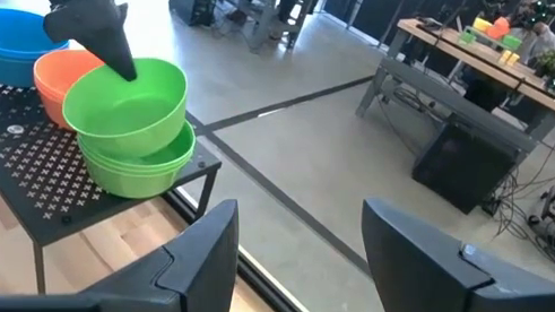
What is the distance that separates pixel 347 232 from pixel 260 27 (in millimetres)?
2288

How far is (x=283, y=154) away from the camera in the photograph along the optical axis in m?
2.360

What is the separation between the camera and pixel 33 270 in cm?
44.8

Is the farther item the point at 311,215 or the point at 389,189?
the point at 389,189

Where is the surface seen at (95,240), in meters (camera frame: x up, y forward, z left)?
(-0.118, 0.509, 0.255)

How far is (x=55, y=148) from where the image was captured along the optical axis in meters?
0.411

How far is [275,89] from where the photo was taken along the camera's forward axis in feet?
10.062

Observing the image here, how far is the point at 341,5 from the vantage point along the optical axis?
4.835m

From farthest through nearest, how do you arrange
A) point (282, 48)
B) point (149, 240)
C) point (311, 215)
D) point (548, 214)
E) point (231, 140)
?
point (282, 48) > point (548, 214) > point (231, 140) > point (311, 215) > point (149, 240)

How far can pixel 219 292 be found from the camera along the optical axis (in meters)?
0.081

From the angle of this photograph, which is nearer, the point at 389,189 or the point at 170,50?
the point at 389,189

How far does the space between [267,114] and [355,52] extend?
2.370m

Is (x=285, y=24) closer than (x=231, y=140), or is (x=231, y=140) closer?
(x=231, y=140)

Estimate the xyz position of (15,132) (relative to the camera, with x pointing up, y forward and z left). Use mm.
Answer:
(26, 407, 295)

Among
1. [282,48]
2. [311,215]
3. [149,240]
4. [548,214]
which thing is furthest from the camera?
[282,48]

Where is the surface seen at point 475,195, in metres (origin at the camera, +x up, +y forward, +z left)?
(-0.260, 2.455, -1.322)

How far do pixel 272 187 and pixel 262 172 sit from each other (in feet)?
0.429

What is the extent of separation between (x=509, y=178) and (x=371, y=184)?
1.088 meters

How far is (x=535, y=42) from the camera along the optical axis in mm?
2613

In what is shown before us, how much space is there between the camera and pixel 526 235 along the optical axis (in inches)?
100.53

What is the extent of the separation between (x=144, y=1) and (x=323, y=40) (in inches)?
83.63

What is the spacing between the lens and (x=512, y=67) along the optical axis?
2.511 metres

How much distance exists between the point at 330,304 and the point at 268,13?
270.4cm
